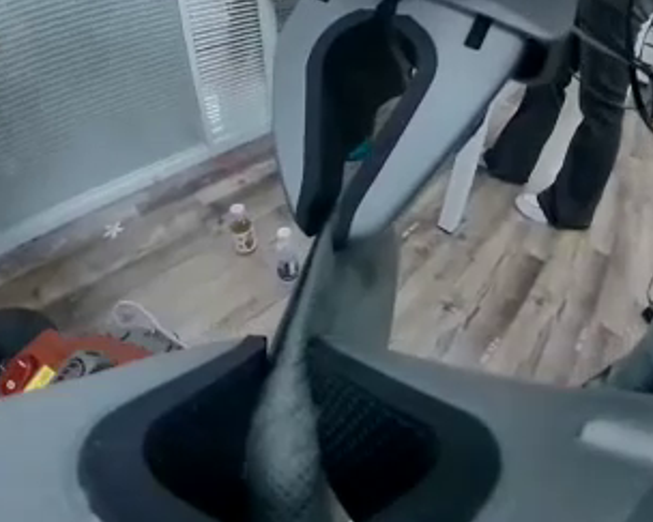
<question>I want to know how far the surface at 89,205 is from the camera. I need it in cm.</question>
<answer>106.2 centimetres</answer>
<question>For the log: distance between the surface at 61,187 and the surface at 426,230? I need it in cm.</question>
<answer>133.4 centimetres</answer>
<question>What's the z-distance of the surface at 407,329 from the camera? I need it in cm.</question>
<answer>84.2 centimetres</answer>
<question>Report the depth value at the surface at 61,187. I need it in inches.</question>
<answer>37.8 inches</answer>
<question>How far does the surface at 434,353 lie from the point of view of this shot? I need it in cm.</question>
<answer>80.1 centimetres</answer>
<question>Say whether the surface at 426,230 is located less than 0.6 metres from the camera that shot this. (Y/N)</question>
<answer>N</answer>
